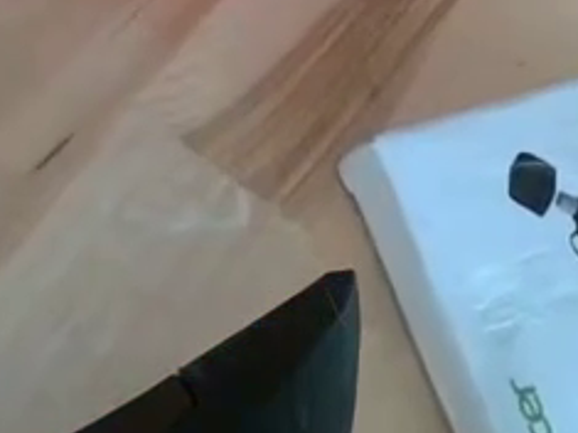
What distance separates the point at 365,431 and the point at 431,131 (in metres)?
0.061

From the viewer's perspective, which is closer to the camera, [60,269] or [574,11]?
[60,269]

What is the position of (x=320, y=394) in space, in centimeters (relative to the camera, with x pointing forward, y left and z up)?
(8.7, -0.4, -1.9)

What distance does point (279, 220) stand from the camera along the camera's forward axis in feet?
0.533

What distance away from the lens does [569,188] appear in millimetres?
175

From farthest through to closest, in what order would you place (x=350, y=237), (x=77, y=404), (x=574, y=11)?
1. (x=574, y=11)
2. (x=350, y=237)
3. (x=77, y=404)

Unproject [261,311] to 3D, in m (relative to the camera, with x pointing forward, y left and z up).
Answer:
(0.156, 0.004, -0.018)

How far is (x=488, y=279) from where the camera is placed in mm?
160

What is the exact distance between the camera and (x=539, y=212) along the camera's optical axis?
17.0cm

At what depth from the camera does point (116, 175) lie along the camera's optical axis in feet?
0.499

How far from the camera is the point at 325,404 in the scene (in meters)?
0.090

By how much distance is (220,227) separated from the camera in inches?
6.18

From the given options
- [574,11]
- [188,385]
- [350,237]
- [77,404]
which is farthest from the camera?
[574,11]

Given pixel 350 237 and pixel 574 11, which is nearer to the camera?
pixel 350 237

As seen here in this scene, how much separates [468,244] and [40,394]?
0.261ft

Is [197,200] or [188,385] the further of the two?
[197,200]

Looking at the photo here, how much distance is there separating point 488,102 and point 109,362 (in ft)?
0.348

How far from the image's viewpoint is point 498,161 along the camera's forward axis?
6.62 inches

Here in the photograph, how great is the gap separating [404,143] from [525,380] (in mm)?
54

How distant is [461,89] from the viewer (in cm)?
19.1

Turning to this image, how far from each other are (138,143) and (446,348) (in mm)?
70

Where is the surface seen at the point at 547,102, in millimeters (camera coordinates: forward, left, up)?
(179, -60, 27)
